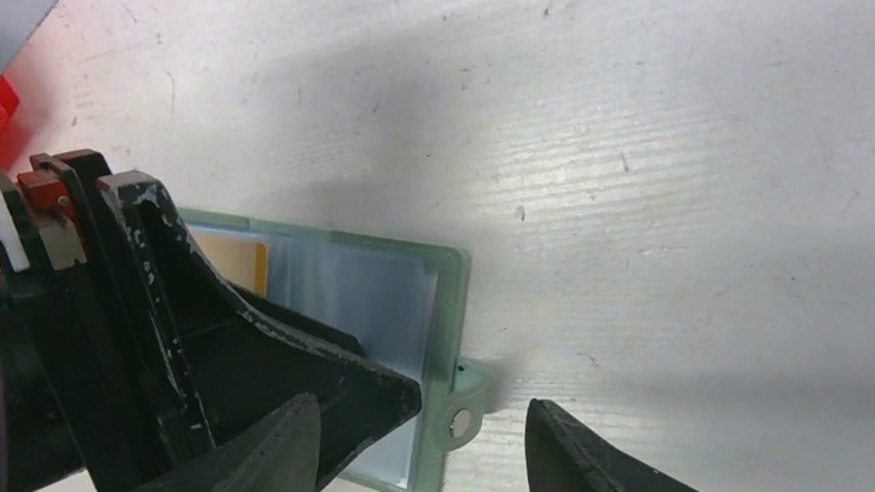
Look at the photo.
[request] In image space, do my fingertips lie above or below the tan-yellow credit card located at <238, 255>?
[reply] below
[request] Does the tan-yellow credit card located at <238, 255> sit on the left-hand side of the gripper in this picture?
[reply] yes
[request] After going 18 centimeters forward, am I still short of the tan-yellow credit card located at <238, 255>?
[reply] no
